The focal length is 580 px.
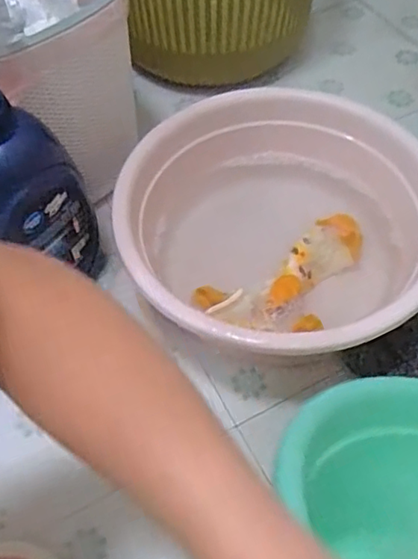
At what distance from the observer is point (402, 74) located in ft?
3.207

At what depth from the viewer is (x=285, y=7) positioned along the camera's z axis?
804 millimetres

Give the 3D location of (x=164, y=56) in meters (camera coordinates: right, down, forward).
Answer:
(-0.067, -0.334, 0.861)

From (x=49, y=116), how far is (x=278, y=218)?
11.73 inches

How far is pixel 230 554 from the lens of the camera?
0.833 ft

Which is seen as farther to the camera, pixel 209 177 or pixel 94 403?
pixel 209 177

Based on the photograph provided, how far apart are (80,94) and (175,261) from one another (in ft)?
0.726

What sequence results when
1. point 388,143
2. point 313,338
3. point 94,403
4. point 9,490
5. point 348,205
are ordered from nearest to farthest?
point 94,403 → point 313,338 → point 9,490 → point 388,143 → point 348,205

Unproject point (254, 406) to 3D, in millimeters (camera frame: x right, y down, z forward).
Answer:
(50, 138, 640)

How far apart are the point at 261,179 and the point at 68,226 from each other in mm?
265

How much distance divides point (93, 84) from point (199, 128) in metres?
0.141

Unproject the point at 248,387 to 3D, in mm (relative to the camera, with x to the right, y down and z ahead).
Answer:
(45, 120, 653)

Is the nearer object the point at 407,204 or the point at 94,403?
the point at 94,403

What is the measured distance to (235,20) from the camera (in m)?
0.800

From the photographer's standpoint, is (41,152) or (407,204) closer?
(41,152)

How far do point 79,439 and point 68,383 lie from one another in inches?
1.10

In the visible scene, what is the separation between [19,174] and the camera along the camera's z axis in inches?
21.28

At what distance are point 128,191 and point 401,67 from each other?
60.1 cm

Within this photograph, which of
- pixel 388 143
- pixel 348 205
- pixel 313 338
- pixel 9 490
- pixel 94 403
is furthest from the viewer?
pixel 348 205

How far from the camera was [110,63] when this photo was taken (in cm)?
63.8

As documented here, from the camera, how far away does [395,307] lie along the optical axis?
53.9cm

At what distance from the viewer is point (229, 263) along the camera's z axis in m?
0.715

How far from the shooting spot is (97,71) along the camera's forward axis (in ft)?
2.081
